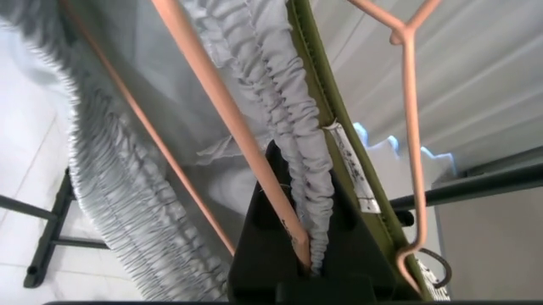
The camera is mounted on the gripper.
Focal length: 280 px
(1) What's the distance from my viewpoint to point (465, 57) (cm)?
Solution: Looks like 84.6cm.
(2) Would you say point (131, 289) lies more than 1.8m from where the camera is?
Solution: No
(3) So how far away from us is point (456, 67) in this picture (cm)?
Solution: Its depth is about 88.6cm.
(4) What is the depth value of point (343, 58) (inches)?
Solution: 35.6in from the camera.
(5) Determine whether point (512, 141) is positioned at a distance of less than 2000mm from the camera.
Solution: Yes
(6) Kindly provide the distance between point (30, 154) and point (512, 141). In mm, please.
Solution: ~1998mm
